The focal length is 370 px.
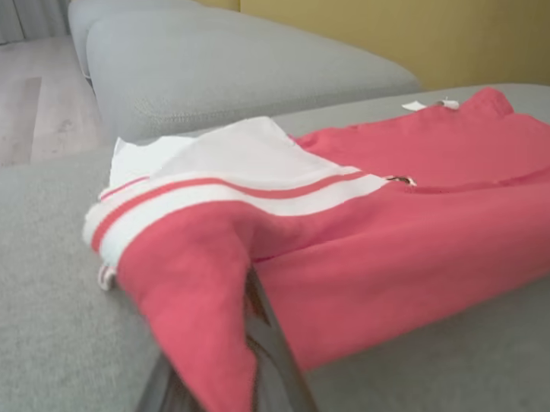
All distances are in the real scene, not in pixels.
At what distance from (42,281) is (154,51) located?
68.7cm

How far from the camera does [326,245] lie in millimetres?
126

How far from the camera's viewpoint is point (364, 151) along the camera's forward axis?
0.32m

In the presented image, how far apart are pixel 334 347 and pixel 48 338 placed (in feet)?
0.44

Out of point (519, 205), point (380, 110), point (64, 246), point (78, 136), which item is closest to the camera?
point (519, 205)

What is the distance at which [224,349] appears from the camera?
6.4cm

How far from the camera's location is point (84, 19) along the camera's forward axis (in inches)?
60.18

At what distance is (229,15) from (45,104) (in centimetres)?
95.7

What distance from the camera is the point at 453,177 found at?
0.925 ft

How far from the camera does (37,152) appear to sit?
116.9 centimetres

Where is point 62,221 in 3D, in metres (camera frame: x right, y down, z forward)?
(-0.143, 0.010, 0.234)

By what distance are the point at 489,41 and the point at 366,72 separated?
217 mm

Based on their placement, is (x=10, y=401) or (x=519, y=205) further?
(x=519, y=205)

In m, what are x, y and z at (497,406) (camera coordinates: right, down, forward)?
(0.091, 0.083, 0.156)

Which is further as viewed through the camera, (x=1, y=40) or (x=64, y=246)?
(x=1, y=40)

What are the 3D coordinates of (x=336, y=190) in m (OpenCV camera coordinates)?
(0.025, -0.006, 0.159)

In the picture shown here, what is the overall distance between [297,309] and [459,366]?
10.1 cm

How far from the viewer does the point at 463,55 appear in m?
0.74

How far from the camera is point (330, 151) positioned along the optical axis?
31.4cm

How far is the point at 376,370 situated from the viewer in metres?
0.16

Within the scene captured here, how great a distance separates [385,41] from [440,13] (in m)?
0.14

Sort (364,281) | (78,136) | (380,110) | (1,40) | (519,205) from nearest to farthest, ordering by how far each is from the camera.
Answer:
(364,281) < (519,205) < (380,110) < (78,136) < (1,40)
